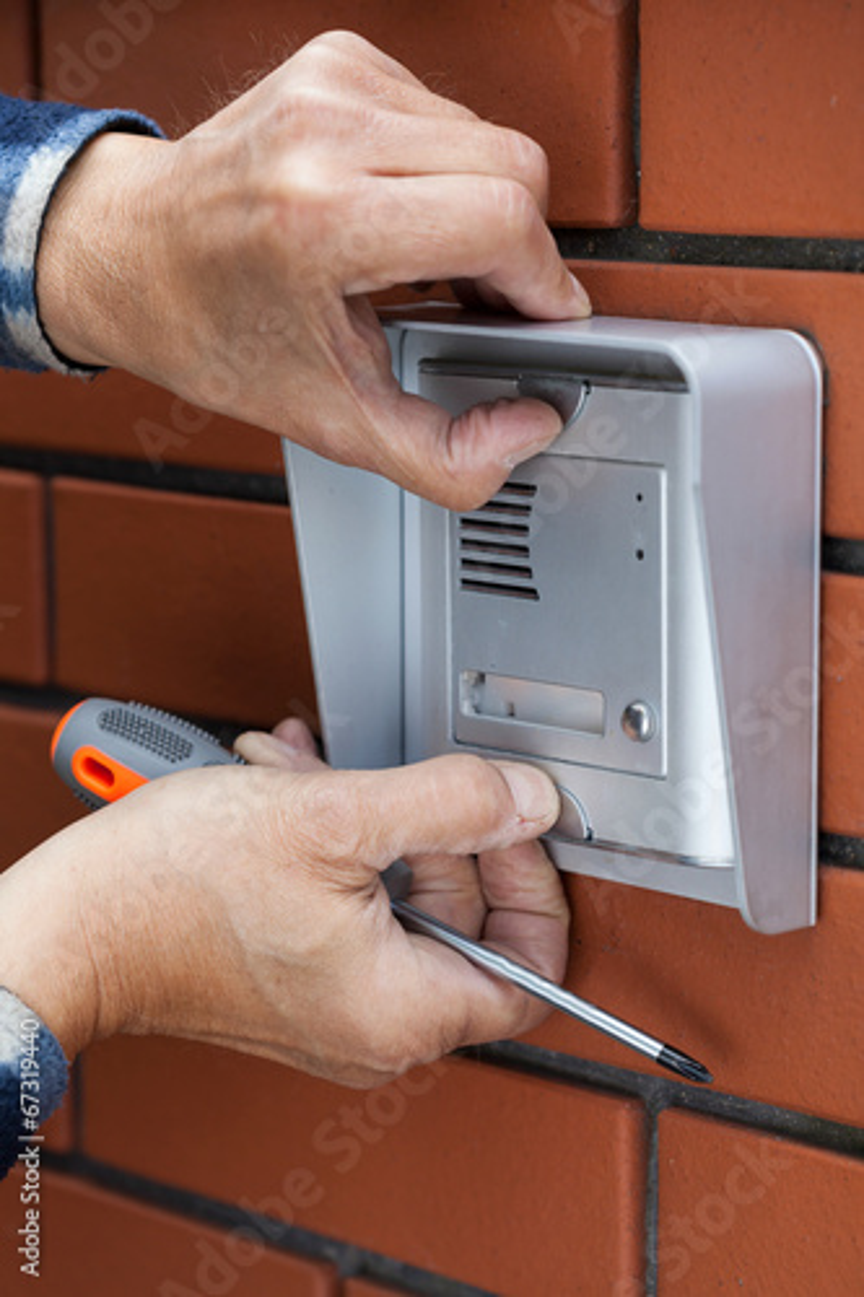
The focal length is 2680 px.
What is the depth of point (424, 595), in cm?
70.7
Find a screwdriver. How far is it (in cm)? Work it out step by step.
Pixel: (172, 745)
Endpoints: (68, 714), (712, 1077)
Size in pixels = sqrt((712 - 68)^2 + (1077 - 714)^2) = 739 px
Real size ≈ 20.0 cm
Distance from the camera = focal length * real size / size in pixels = 2680 * 20.0 / 739 = 72.5 cm
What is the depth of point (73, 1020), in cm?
68.9
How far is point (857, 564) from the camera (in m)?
0.656
